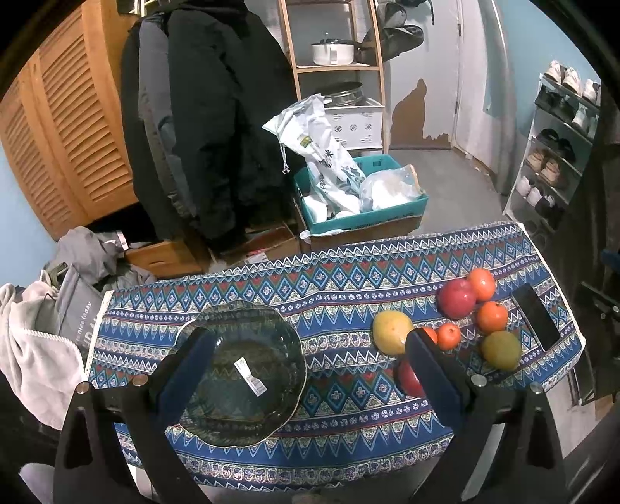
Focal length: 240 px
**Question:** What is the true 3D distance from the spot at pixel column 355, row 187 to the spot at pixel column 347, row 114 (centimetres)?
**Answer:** roughly 27.5 centimetres

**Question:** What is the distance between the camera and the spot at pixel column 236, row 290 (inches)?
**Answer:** roughly 17.9 inches

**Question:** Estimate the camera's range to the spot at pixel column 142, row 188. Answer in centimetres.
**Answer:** roughly 54.4 centimetres

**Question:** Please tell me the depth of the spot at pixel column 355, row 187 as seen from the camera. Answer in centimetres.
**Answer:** roughly 63.0 centimetres

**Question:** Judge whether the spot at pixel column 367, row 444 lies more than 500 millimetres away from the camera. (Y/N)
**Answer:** N

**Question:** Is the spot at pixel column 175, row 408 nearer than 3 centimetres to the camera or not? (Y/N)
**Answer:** N

